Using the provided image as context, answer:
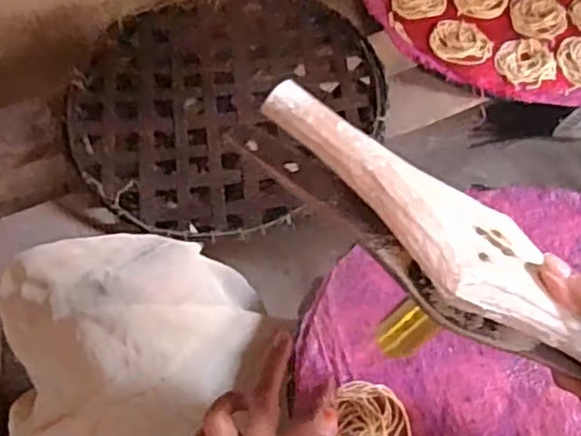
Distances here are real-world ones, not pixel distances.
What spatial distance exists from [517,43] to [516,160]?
0.387 m

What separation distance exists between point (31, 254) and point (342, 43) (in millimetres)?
427

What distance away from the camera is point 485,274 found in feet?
1.150

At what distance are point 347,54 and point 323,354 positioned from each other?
405 mm

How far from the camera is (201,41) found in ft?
2.744

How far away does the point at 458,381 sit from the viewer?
50.4cm

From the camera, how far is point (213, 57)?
0.828 metres

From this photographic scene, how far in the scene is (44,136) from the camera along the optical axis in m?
0.816

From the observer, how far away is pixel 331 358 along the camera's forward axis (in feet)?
1.749

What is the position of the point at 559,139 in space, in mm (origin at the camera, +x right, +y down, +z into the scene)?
(490, -142, 1163)

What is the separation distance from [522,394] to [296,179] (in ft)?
0.826

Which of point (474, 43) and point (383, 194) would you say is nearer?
point (383, 194)

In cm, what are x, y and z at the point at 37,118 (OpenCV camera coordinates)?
(-27.3, -10.6, 80.9)

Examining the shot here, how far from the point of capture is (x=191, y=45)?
0.832m

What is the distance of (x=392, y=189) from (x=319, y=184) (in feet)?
0.171

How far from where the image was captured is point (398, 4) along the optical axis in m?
0.837

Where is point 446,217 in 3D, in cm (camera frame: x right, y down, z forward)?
(8.8, 0.0, 36.3)

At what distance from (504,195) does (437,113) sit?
0.202 metres

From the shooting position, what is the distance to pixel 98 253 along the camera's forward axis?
0.631 m
